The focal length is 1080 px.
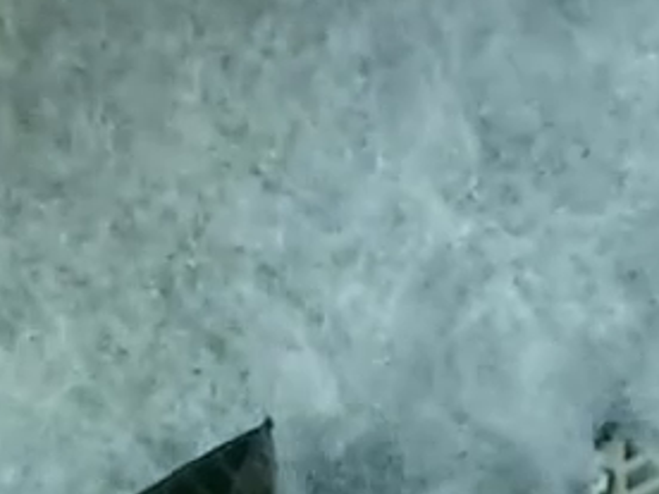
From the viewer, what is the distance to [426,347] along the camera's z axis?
0.121 m

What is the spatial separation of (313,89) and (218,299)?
0.026 meters

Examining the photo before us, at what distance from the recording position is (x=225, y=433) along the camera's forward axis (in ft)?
0.415

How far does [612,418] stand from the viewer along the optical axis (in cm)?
12.1

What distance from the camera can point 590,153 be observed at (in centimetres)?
11.5

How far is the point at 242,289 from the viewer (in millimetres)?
122

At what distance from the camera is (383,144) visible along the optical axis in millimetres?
116

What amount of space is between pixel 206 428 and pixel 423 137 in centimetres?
4.3

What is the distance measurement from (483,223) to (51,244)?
0.049 meters

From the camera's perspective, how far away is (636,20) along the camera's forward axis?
0.111m

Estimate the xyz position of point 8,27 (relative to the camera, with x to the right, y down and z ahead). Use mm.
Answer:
(-35, -24, 118)

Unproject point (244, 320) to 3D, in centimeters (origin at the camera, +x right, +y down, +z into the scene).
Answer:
(-1.0, 0.8, 12.3)

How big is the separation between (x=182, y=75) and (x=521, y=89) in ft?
0.119

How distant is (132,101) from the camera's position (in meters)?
0.118

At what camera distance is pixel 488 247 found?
0.387ft

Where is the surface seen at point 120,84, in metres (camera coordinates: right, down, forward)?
(-0.023, -0.018, 0.118)

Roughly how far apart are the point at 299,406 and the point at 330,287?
0.049ft

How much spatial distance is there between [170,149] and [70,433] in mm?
37
